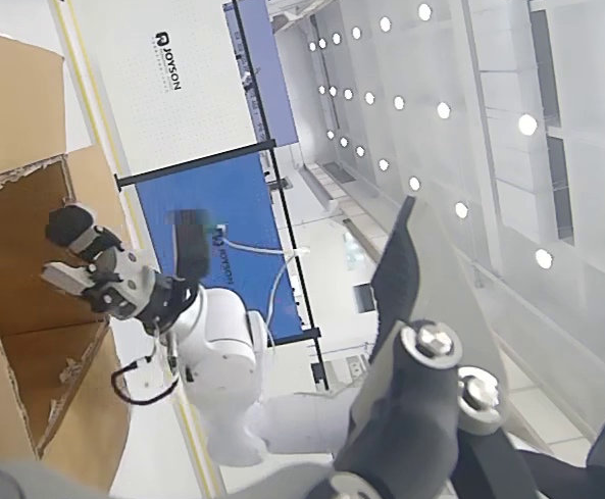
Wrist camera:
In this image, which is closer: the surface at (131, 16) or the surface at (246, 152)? The surface at (131, 16)
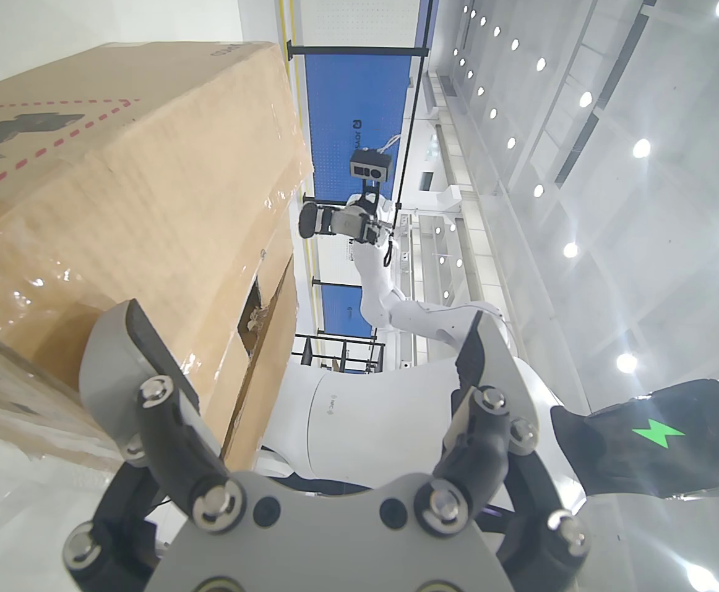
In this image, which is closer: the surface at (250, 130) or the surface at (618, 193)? The surface at (250, 130)
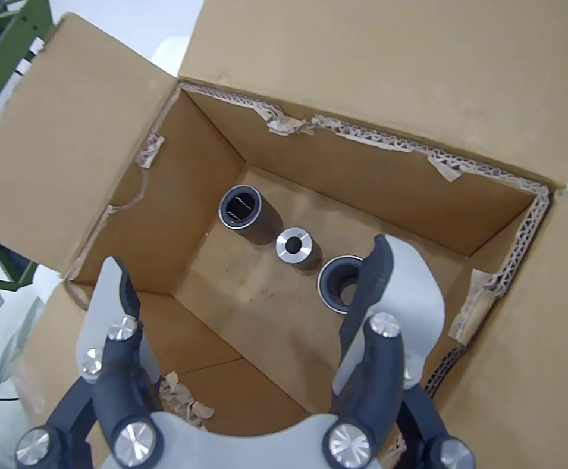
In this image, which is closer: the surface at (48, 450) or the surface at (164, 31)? The surface at (48, 450)
